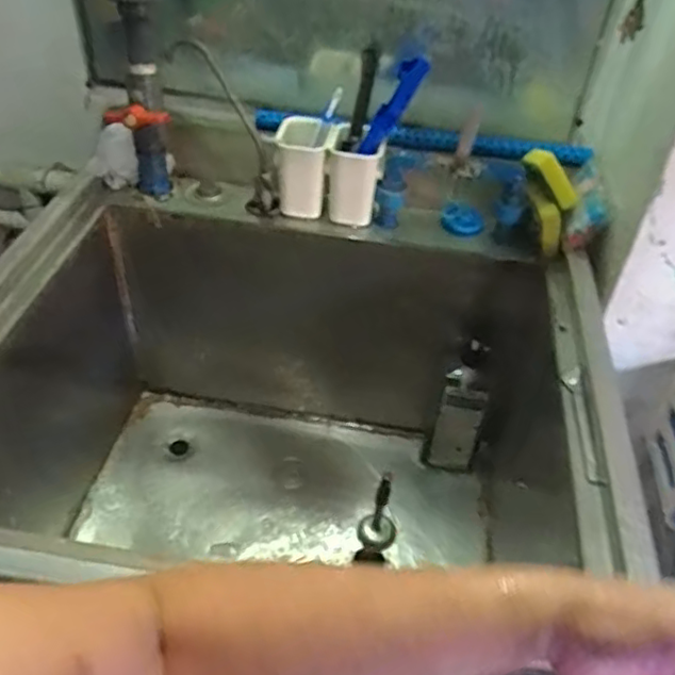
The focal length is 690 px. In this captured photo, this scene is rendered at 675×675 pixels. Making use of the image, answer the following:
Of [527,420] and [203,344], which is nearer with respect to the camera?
[527,420]

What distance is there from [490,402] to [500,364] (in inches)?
2.84

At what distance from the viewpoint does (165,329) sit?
121.5 centimetres

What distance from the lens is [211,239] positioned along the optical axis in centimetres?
104.8

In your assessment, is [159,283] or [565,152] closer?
[565,152]

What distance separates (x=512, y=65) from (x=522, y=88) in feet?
0.126

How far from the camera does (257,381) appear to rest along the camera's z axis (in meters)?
1.299

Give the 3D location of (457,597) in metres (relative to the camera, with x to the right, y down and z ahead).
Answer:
(0.060, 0.131, 0.347)

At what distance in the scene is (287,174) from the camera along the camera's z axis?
0.948 metres

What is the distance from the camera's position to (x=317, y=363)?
50.18 inches

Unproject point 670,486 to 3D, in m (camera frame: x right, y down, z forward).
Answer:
(0.429, 0.192, 0.890)

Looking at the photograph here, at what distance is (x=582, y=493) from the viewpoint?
66.0 centimetres

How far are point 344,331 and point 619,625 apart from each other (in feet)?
3.041

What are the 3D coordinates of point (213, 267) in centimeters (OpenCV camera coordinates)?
(-19.9, -11.2, 110.3)

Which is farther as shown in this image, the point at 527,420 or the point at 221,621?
the point at 527,420

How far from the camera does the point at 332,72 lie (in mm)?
1098

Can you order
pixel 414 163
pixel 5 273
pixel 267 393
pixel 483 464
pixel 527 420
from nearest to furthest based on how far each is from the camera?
pixel 5 273 < pixel 414 163 < pixel 527 420 < pixel 483 464 < pixel 267 393

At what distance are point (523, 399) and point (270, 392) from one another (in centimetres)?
50.0

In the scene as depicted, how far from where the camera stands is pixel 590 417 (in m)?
0.712

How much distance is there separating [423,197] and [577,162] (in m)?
0.237

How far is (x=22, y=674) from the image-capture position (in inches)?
9.73

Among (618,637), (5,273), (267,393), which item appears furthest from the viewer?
(267,393)

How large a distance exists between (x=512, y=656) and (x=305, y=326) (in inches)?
35.43
